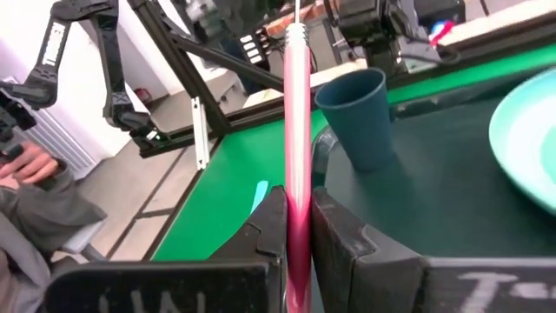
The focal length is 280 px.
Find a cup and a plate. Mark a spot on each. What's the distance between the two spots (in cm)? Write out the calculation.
Cup: pixel (369, 123), depth ≈ 31.1 cm
Plate: pixel (522, 127), depth ≈ 28.2 cm
Gap in the image plane ≈ 14.6 cm
Depth gap = 31.1 − 28.2 = 2.9 cm
Straight-line distance = √(gap in the image plane² + depth gap²) = √(14.6² + 2.9²) = 14.9 cm
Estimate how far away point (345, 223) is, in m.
0.073
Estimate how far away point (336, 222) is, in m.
0.074
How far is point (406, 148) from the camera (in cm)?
35.8
